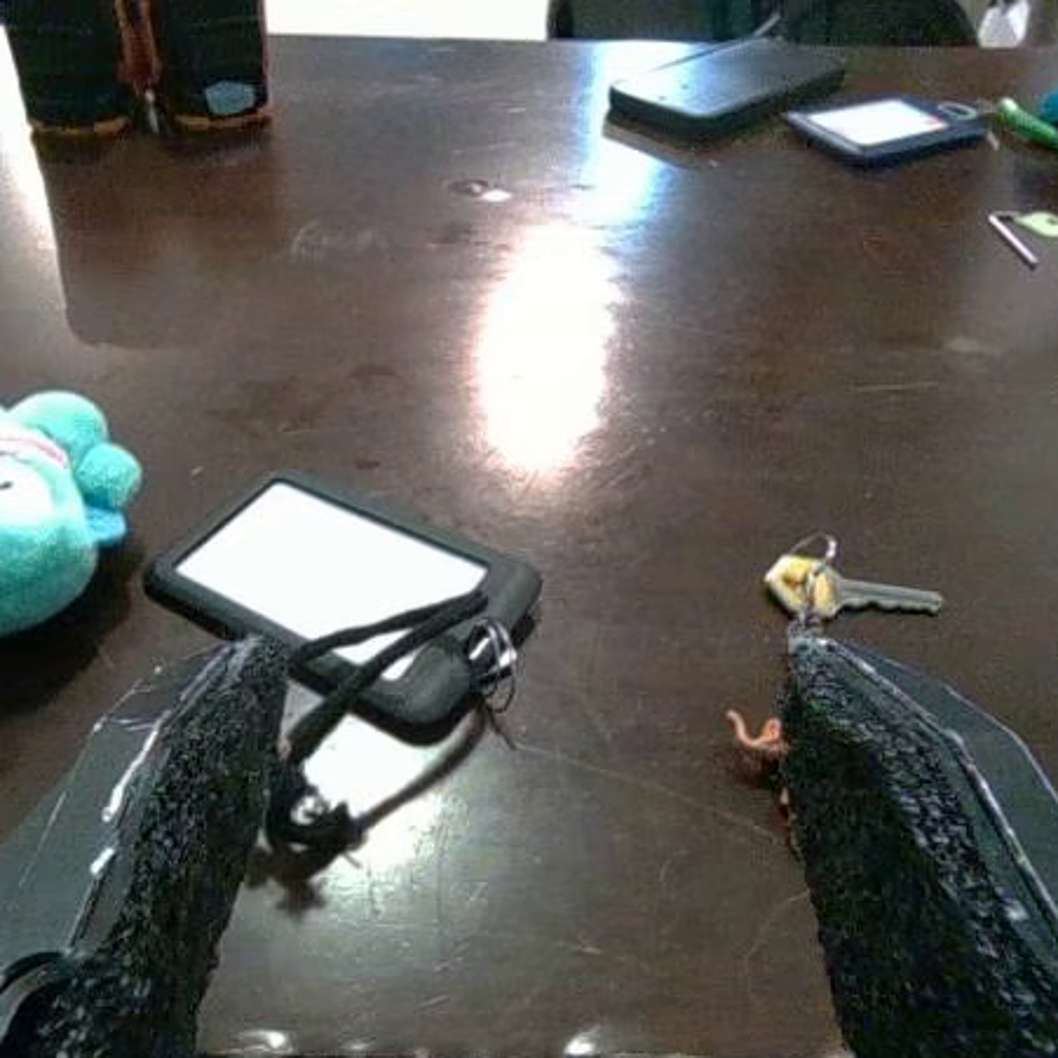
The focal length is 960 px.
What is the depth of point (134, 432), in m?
0.342
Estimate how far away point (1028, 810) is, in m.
0.075
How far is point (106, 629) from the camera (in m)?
0.271
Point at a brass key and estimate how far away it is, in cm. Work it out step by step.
Position in the image: (791, 575)
Opposite edges: (765, 579), (938, 608)
Span in the image = sqrt((938 - 765)**2 + (608 - 579)**2) = 175 px
Actual span ~ 5.0 cm
Distance from the camera = focal length * actual span / span in the image = 960 * 5.0 / 175 = 27.4 cm
